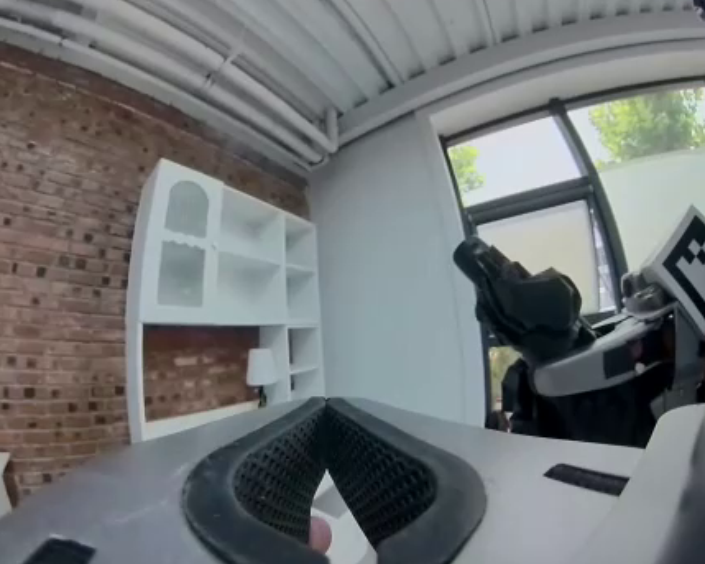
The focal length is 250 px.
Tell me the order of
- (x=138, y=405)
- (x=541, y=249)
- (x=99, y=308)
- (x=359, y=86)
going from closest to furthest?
(x=138, y=405) → (x=99, y=308) → (x=541, y=249) → (x=359, y=86)

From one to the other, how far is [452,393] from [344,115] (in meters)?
2.136

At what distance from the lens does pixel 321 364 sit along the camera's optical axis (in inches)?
56.78

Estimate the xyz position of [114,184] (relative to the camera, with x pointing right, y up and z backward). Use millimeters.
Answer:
(-1094, 456, -801)

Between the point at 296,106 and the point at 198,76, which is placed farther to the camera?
the point at 296,106

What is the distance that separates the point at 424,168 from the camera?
1.554 m

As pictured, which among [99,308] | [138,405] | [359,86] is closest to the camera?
[138,405]

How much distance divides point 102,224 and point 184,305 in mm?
577

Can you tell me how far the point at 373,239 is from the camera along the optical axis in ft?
5.486

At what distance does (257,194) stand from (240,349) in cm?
104.9

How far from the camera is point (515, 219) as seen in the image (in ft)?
5.047

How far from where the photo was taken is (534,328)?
183 mm

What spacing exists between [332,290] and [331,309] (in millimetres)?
142

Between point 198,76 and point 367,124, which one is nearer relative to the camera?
point 198,76

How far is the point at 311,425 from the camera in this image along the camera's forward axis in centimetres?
9.6

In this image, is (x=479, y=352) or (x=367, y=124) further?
(x=367, y=124)

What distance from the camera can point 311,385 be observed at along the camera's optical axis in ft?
4.742

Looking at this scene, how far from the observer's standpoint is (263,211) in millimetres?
1308

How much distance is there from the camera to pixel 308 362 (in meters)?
1.472

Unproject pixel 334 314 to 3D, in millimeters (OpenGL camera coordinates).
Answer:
(-125, -233, -1739)

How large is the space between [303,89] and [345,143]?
0.556 meters

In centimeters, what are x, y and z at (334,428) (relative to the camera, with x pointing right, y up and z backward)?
(-0.7, -6.4, -9.9)

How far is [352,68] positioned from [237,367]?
210.2 centimetres
